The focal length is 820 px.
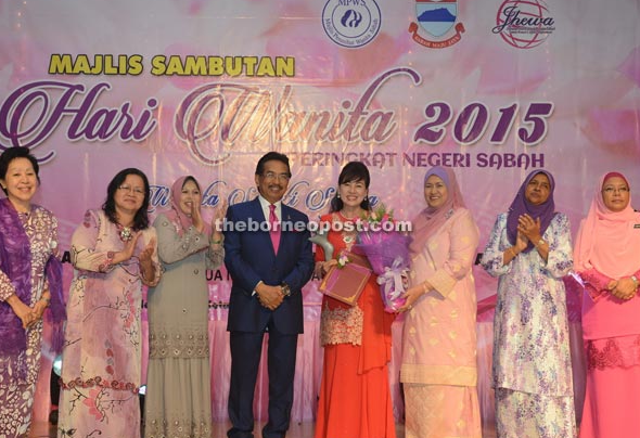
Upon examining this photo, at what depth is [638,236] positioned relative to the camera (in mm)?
4609

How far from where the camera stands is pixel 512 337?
4.47 m

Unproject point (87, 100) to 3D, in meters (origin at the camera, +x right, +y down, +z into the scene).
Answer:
(-1.73, -0.88, 6.11)

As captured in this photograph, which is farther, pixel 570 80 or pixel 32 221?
pixel 570 80

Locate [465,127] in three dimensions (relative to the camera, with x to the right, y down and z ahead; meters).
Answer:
(1.10, -0.69, 6.18)

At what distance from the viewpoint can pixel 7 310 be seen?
13.0ft

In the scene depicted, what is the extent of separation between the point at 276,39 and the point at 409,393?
2.98 m

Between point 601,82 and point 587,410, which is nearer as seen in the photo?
point 587,410

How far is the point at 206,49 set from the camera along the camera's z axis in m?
6.14

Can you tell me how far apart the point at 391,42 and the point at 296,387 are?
2682 millimetres

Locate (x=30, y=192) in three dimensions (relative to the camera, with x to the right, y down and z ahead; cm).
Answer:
(-143, -13, 406)

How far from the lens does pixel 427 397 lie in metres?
4.35

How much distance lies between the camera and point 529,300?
4.46 metres

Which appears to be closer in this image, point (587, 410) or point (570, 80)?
point (587, 410)

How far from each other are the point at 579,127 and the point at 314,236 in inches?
106

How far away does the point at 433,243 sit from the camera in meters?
4.46

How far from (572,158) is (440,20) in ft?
4.72

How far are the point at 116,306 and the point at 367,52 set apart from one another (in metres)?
2.98

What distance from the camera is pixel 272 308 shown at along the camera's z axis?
4372 millimetres

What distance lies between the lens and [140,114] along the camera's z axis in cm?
613

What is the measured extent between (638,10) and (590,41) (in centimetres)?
44
